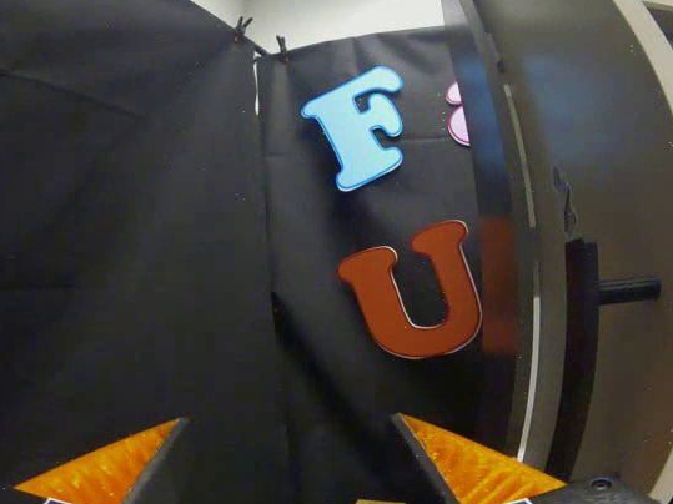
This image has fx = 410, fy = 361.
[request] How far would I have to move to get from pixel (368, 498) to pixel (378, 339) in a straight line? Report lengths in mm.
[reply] 571 millimeters
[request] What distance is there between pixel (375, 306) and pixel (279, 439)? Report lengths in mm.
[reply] 500 millimeters
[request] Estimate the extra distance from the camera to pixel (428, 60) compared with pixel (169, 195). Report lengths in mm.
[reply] 225 millimeters
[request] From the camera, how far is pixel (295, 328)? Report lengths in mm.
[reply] 1029 millimeters
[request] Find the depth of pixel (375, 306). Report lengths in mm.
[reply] 996 millimeters
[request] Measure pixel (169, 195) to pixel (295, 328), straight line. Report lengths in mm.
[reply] 510 millimeters
